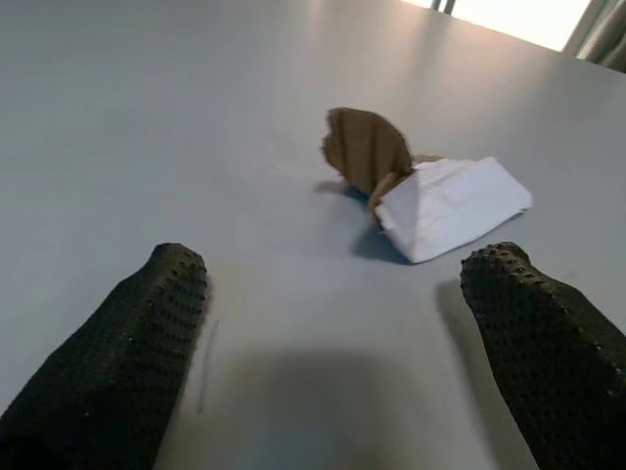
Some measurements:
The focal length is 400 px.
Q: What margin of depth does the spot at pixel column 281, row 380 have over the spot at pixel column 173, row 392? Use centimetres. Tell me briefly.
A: Around 2.0 centimetres, I think.
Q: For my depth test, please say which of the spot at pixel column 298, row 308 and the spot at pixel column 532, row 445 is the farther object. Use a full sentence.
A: The spot at pixel column 298, row 308 is the farther one.
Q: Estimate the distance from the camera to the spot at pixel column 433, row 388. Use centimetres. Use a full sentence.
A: The spot at pixel column 433, row 388 sits about 9.8 centimetres away.
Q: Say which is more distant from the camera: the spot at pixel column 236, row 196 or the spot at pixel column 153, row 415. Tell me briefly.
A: The spot at pixel column 236, row 196 is further.
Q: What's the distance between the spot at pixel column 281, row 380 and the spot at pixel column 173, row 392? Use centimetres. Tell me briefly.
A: Approximately 2.8 centimetres.
